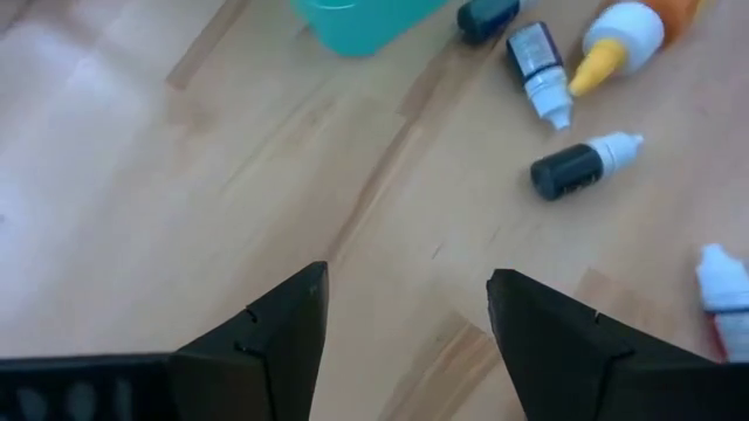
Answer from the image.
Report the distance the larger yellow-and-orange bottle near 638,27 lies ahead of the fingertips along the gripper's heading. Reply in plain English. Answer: The fingertips would come level with the larger yellow-and-orange bottle near 638,27 after a forward move of 7.2cm.
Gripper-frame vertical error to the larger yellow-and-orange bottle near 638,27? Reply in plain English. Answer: The up/down offset of the larger yellow-and-orange bottle near 638,27 from the tool axis, in the gripper's frame, is 7.5cm up.
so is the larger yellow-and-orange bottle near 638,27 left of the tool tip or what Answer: nope
